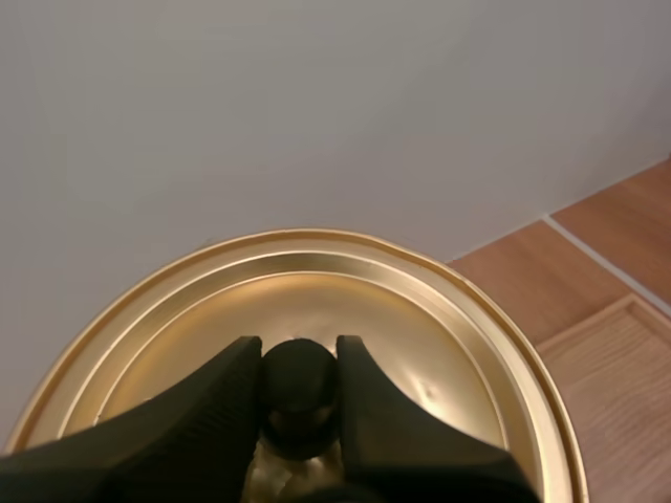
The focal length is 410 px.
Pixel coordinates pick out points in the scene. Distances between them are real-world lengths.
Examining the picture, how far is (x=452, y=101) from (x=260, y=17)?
6.91 inches

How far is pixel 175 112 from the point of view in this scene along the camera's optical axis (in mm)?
239

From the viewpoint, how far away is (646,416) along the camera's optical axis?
36.8 cm

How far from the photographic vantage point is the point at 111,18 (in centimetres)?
19.4

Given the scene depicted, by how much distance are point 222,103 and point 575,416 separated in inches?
15.66

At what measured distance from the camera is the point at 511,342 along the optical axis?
0.144m

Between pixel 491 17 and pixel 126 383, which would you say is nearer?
pixel 126 383

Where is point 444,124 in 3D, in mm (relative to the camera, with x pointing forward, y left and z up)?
(349, -87, 108)

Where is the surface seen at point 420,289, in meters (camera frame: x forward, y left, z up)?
(0.164, -0.031, -0.016)

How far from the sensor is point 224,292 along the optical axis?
0.165m

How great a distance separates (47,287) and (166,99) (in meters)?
0.159

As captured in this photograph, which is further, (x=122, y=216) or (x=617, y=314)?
(x=617, y=314)

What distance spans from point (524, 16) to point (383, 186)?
0.559 ft

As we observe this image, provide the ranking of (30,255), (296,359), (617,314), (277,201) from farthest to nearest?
(617,314)
(277,201)
(30,255)
(296,359)

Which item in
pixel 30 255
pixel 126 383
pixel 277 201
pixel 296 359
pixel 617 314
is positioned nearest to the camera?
pixel 296 359

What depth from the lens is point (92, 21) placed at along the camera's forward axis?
19.2 centimetres

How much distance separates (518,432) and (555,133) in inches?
15.74

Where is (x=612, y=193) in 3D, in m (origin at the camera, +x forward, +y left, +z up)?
(0.581, -0.388, 0.082)

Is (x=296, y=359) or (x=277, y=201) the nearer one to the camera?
(x=296, y=359)

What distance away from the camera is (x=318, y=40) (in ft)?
0.816

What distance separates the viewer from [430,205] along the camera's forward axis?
16.58 inches

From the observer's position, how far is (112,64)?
0.681ft

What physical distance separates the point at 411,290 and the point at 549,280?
392mm
